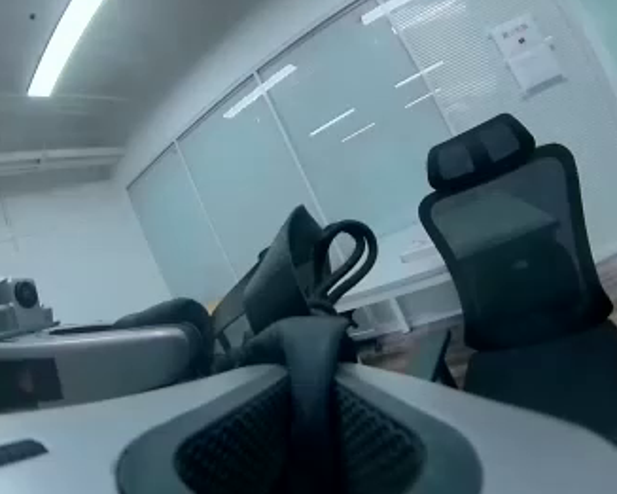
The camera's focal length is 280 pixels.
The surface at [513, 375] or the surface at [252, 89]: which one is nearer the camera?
The surface at [513, 375]
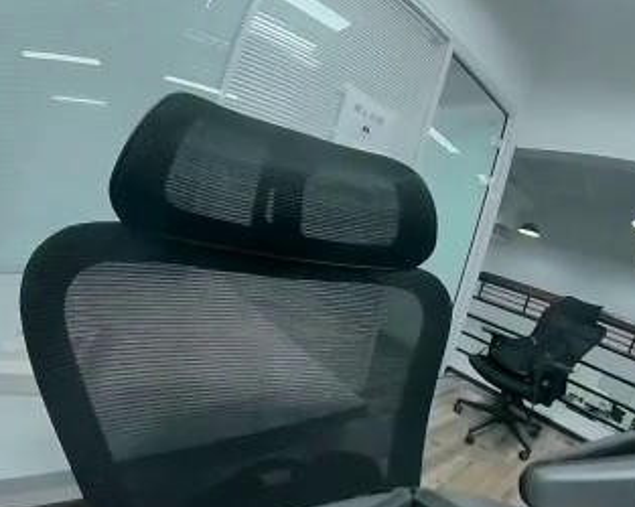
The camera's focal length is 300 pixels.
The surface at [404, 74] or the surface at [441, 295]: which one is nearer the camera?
The surface at [441, 295]
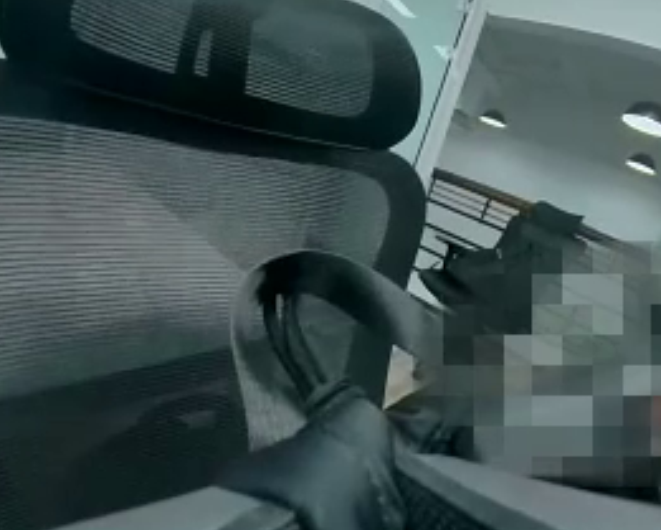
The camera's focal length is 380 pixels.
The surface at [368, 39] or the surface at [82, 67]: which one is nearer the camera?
The surface at [82, 67]
